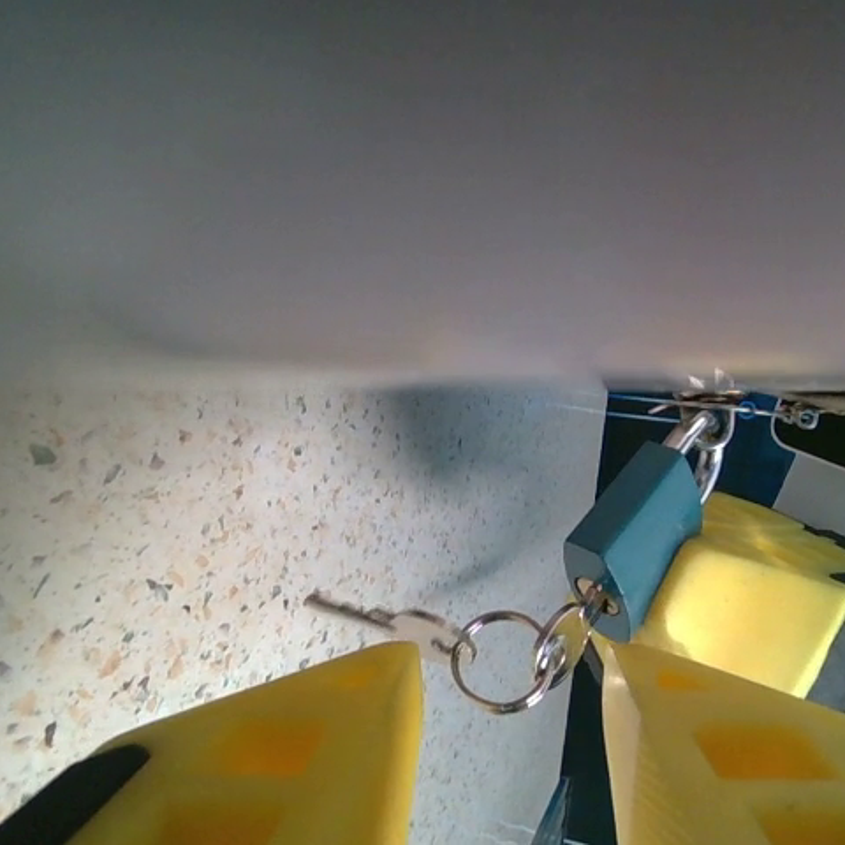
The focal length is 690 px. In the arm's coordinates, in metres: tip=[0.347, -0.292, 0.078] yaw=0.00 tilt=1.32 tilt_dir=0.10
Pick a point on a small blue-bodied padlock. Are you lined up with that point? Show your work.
Small blue-bodied padlock: pixel (632, 537)
Where the gripper would land if lowered straight down: (116, 596)
Gap right in the picture ≈ 0.020 m
Gap up in the picture ≈ 0.012 m
Picture right, in the arm's axes = (cos(yaw), sin(yaw)) = (cos(0.00), sin(0.00)) = (1.000, 0.000)
Picture up, in the arm's axes = (-sin(yaw), cos(yaw)) = (0.000, 1.000)
Move = gap right × picture right + gap up × picture up = 0.020 × (1.000, 0.000) + 0.012 × (0.000, 1.000) = (0.020, 0.012) m
Goal = tip + move = (0.347, -0.292) + (0.020, 0.012) = (0.367, -0.280) m
Distance to move = √(0.020² + 0.012²) = 0.023 m
Lined up (within 0.02 m)? 0.023 ≥ 0.02, so no
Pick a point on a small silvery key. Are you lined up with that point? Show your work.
Small silvery key: pixel (368, 617)
Where the gripper would land if lowered straight down: (116, 596)
Gap right in the picture ≈ 0.075 m
Gap up in the picture ≈ -0.058 m
Picture right, in the arm's axes = (cos(yaw), sin(yaw)) = (cos(0.00), sin(0.00)) = (1.000, 0.000)
Picture up, in the arm's axes = (-sin(yaw), cos(yaw)) = (0.000, 1.000)
Move = gap right × picture right + gap up × picture up = 0.075 × (1.000, 0.000) + (-0.058) × (0.000, 1.000) = (0.075, -0.058) m
Goal = tip + move = (0.347, -0.292) + (0.075, -0.058) = (0.422, -0.350) m
Distance to move = √(0.075² + (-0.058)²) = 0.095 m
Lined up (within 0.02 m)? 0.095 ≥ 0.02, so no
